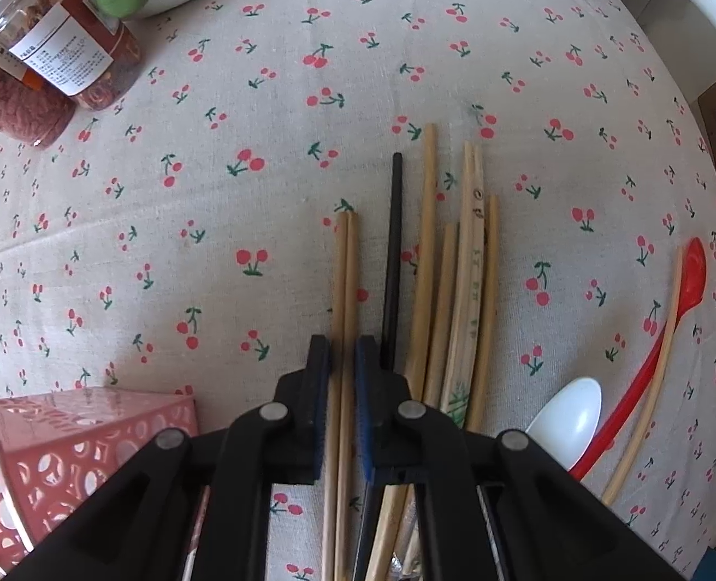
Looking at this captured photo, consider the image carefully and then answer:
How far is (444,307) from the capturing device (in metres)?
0.12

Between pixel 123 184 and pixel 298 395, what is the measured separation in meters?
0.14

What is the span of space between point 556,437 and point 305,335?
113mm

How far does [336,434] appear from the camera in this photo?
126 millimetres

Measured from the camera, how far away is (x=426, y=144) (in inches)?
5.11

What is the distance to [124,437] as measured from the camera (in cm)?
8.0

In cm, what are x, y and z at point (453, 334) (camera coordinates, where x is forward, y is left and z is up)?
(11.9, -3.5, -1.6)

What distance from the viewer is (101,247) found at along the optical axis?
0.14m

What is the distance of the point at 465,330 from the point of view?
11.8cm

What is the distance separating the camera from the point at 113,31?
10.4 centimetres

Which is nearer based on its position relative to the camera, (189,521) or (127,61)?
(189,521)

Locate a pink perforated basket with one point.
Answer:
(57, 444)

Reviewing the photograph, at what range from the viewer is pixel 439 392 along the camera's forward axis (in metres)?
0.12

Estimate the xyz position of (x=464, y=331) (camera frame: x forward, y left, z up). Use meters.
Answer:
(0.118, -0.039, -0.015)

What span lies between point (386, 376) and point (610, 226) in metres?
0.13

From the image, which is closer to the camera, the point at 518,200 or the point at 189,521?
the point at 189,521

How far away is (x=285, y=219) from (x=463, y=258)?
7.2cm
